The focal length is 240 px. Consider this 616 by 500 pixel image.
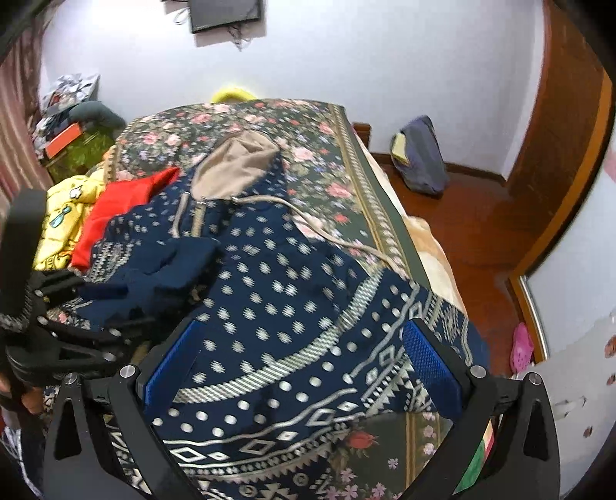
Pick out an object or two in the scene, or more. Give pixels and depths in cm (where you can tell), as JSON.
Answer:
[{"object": "tan hood", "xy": [234, 165], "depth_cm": 35.5}, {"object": "red garment", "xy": [120, 212]}, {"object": "grey bag", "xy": [419, 157], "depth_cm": 115.9}, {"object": "floral bed", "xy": [327, 153], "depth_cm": 52.0}, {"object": "navy hooded jacket", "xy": [284, 291], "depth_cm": 24.6}]

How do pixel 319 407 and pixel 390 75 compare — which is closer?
pixel 319 407

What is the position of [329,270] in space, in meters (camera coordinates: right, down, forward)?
(0.029, 0.016, 0.243)

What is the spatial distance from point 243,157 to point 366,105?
1.183 m

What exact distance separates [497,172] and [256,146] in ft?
6.675

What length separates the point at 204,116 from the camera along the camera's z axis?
1.938ft

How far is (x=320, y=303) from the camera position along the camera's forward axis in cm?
23.3

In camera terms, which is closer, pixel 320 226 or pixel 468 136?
pixel 320 226

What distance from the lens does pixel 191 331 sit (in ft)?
0.298

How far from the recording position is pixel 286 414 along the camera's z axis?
15.9 centimetres

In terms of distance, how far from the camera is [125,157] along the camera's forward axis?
477 mm

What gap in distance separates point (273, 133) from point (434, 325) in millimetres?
509

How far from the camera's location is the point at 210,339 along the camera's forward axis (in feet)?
0.682

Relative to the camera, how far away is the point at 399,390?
167 mm

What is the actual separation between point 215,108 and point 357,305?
0.725m

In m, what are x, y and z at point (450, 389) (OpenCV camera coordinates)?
(0.051, 0.046, 0.059)

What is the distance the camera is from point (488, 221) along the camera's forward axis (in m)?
1.127
